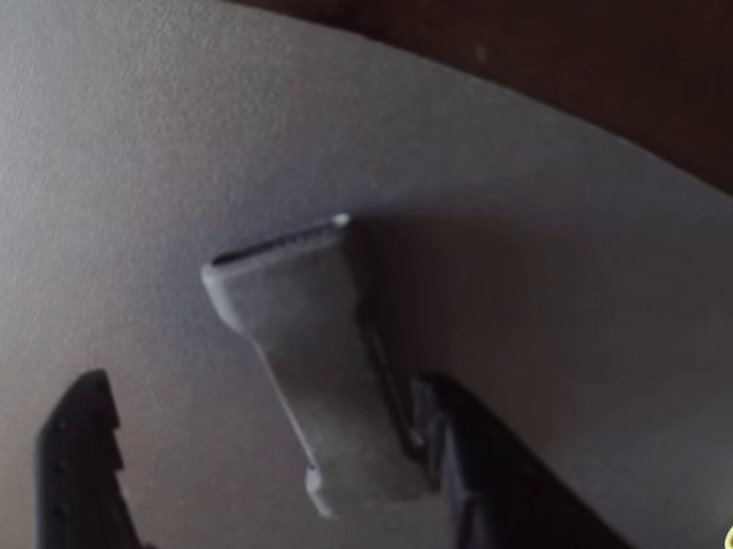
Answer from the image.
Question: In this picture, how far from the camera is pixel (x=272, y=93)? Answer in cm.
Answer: Depth: 8.5 centimetres.

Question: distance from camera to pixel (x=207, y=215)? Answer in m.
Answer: Approximately 0.097 metres.

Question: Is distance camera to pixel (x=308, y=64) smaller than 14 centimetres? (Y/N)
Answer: Y

